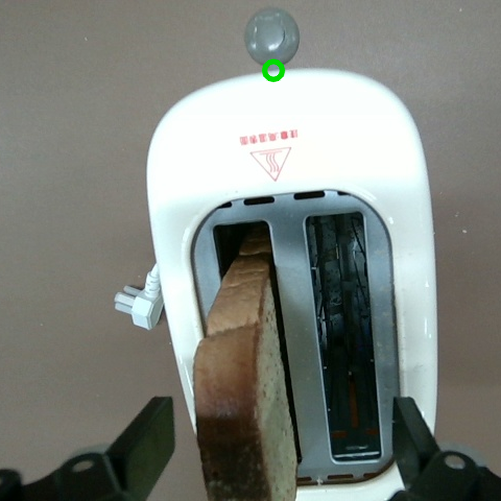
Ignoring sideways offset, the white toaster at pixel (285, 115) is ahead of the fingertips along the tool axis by 0.7 centimeters.
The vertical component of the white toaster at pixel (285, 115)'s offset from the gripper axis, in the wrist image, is 11.8 centimeters up.
